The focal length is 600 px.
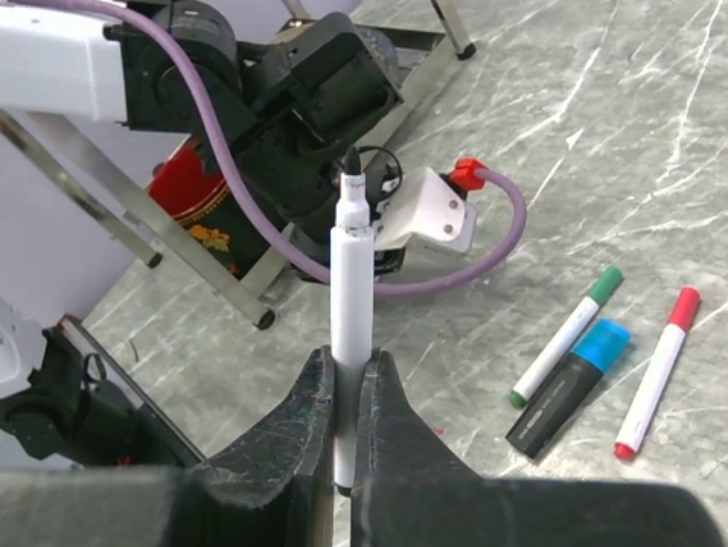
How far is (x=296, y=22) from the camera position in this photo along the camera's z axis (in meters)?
0.846

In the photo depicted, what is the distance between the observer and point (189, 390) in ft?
1.978

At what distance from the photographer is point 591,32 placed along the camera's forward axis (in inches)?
24.17

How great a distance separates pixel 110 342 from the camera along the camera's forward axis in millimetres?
735

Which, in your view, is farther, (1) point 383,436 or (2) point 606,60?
(2) point 606,60

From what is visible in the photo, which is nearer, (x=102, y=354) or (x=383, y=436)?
(x=383, y=436)

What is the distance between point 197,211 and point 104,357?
0.974ft

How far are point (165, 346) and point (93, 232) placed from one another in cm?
24.9

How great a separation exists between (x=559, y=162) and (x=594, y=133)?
0.040 meters

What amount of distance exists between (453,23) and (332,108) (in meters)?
0.376

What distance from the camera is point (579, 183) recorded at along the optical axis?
0.502 meters

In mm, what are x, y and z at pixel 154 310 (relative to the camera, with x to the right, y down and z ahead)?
(-253, 44, 726)

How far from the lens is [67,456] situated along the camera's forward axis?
0.546 meters

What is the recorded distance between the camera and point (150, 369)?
2.164ft

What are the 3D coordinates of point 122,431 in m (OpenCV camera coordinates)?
(-0.233, 0.153, 0.574)

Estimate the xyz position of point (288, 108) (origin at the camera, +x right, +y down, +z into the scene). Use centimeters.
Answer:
(-4.5, -9.8, 36.2)

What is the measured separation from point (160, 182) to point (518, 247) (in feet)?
1.144

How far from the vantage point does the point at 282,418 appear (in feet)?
0.321

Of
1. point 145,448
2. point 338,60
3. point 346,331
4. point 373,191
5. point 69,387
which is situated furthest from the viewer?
point 145,448

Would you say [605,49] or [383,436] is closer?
[383,436]

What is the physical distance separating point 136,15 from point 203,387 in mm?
371

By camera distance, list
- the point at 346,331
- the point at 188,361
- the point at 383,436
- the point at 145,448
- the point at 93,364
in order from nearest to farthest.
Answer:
the point at 383,436 < the point at 346,331 < the point at 145,448 < the point at 188,361 < the point at 93,364

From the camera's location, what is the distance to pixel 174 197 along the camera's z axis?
1.955 feet
